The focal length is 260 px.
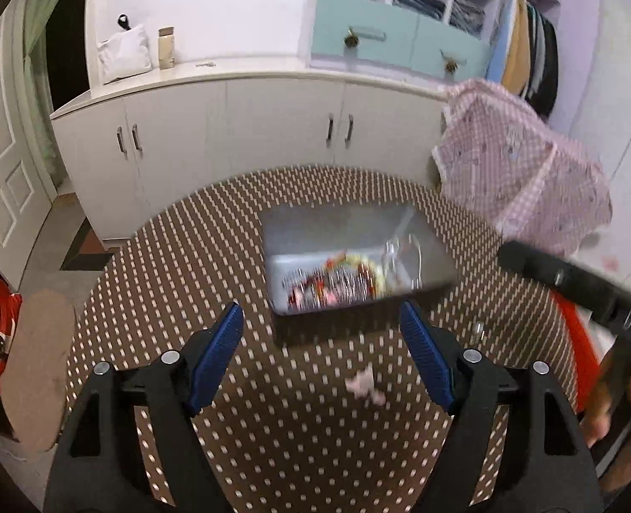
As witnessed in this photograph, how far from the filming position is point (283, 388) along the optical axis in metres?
0.18

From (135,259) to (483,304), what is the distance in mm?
379

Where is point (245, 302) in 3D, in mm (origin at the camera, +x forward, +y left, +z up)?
(222, 62, -41)

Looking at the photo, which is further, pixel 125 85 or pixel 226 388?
pixel 125 85

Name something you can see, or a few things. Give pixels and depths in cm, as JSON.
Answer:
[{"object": "round brown dotted table", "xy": [171, 272], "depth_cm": 23.0}, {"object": "pink checked cloth", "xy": [518, 175], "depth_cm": 57.4}, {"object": "grey metal box", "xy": [429, 257], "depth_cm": 21.6}]

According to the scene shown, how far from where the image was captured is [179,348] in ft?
0.60

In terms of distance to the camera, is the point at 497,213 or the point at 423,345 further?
the point at 497,213

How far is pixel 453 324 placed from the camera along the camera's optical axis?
0.23 m

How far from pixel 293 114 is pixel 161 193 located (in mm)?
585

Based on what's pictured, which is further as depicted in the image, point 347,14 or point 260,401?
point 347,14

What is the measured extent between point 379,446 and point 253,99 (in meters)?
0.85

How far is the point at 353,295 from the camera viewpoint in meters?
0.22

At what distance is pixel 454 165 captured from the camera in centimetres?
87.4

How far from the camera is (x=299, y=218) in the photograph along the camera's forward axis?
21.8cm

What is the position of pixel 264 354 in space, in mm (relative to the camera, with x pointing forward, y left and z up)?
(194, 40, -77)

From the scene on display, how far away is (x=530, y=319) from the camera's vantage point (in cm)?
22.7

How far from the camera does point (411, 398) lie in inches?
6.97

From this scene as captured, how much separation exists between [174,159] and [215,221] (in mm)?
698
